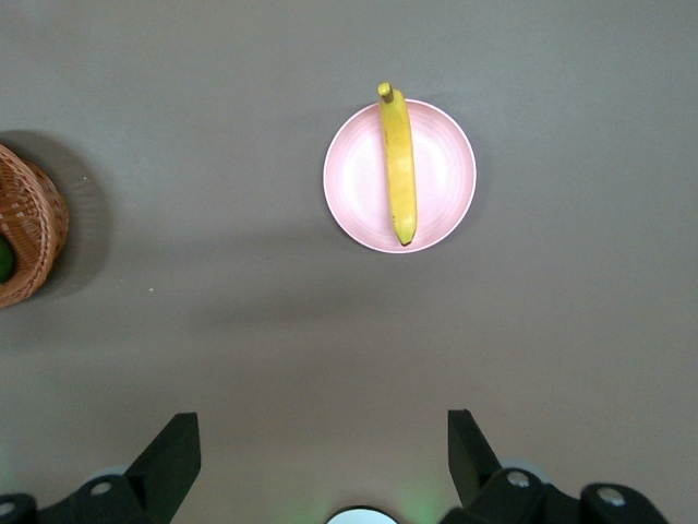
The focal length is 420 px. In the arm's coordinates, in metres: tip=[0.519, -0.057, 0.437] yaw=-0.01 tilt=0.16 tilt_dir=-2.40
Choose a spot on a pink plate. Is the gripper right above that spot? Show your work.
Pink plate: pixel (444, 158)
Going straight down, the gripper lands at: (376, 239)
Gap right in the image ≈ 0.088 m
Gap up in the image ≈ 0.106 m
Image right, in the arm's axes = (cos(yaw), sin(yaw)) = (cos(-0.01), sin(-0.01)) = (1.000, -0.010)
Image up, in the arm's axes = (-sin(yaw), cos(yaw)) = (0.010, 1.000)
Move = gap right · image right + gap up · image up = 0.088 · (1.000, -0.010) + 0.106 · (0.010, 1.000) = (0.089, 0.105) m
New position = tip + move = (0.519, -0.057) + (0.089, 0.105) = (0.608, 0.048) m
Distance to move = √(0.089² + 0.105²) = 0.138 m
Lined up (within 0.02 m)? 0.138 ≥ 0.02, so no
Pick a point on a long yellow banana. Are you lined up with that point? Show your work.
Long yellow banana: pixel (390, 100)
Going straight down, the gripper lands at: (376, 239)
Gap right in the image ≈ 0.019 m
Gap up in the image ≈ 0.168 m
Image right, in the arm's axes = (cos(yaw), sin(yaw)) = (cos(-0.01), sin(-0.01)) = (1.000, -0.010)
Image up, in the arm's axes = (-sin(yaw), cos(yaw)) = (0.010, 1.000)
Move = gap right · image right + gap up · image up = 0.019 · (1.000, -0.010) + 0.168 · (0.010, 1.000) = (0.021, 0.168) m
New position = tip + move = (0.519, -0.057) + (0.021, 0.168) = (0.540, 0.111) m
Distance to move = √(0.021² + 0.168²) = 0.169 m
Lined up (within 0.02 m)? 0.169 ≥ 0.02, so no
